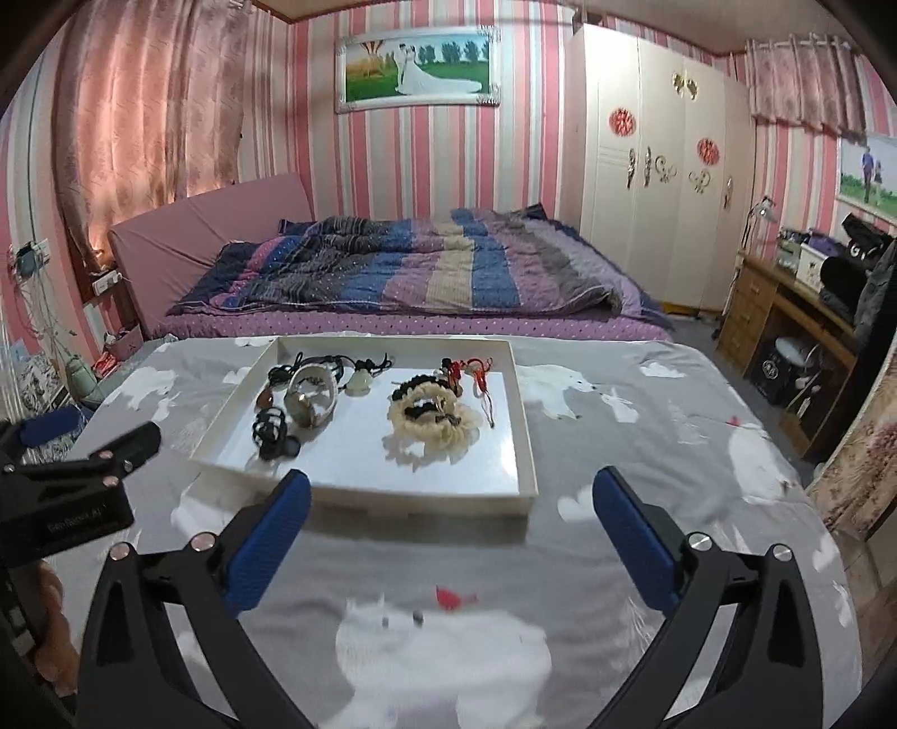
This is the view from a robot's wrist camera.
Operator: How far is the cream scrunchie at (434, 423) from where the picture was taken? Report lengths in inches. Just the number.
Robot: 13.5
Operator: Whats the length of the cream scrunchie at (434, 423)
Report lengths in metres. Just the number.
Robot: 0.091
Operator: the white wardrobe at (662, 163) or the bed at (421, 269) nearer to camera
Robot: bed
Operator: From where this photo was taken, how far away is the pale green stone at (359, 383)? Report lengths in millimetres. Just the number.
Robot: 407
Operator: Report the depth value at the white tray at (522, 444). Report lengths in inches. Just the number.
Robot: 12.3
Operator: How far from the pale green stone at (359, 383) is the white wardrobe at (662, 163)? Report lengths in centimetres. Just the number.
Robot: 257.5
